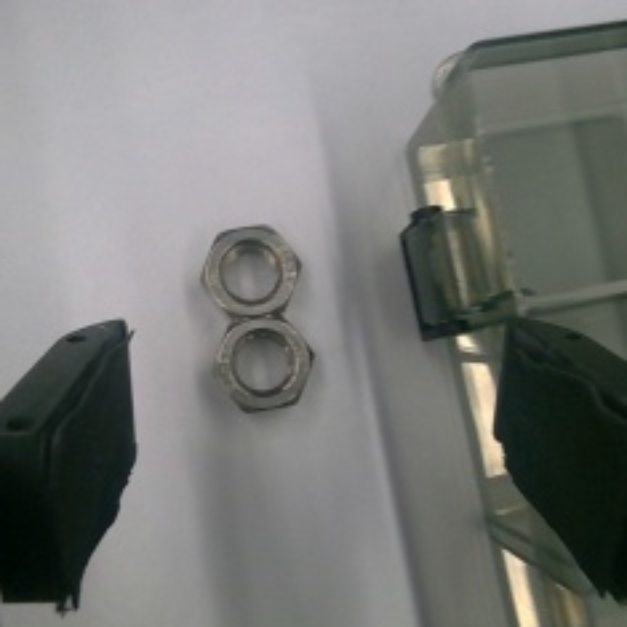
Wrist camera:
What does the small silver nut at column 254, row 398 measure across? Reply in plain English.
Around 2.0 centimeters, I'd say.
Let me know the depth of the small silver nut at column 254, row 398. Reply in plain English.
Approximately 13.1 centimeters.
